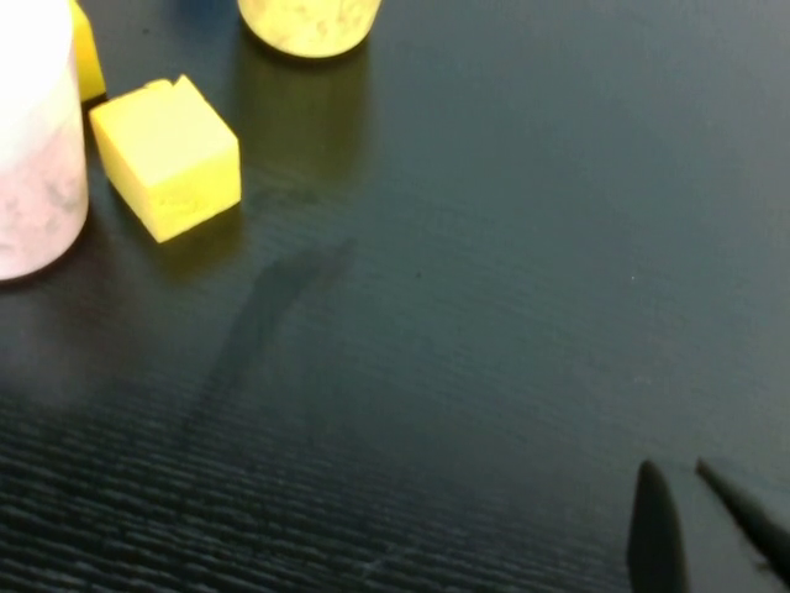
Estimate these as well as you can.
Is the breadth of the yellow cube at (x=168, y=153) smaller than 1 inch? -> no
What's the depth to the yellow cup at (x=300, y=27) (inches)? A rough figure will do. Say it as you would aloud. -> thirteen inches
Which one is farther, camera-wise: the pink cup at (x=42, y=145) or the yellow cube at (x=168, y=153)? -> the yellow cube
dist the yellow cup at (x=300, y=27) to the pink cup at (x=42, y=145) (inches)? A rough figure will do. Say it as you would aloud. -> six inches
